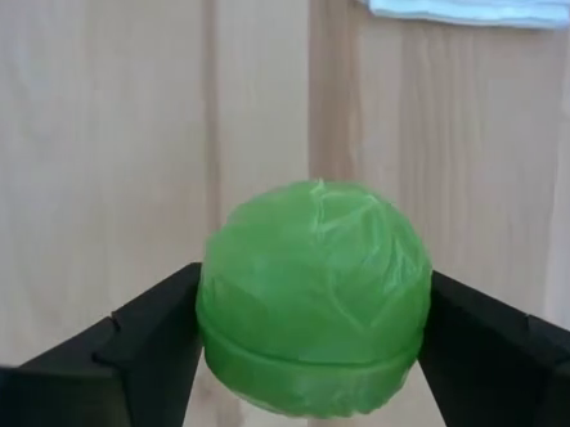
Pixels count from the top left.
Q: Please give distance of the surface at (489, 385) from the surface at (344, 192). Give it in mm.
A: 43
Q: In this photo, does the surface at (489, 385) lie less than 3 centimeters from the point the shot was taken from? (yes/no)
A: no
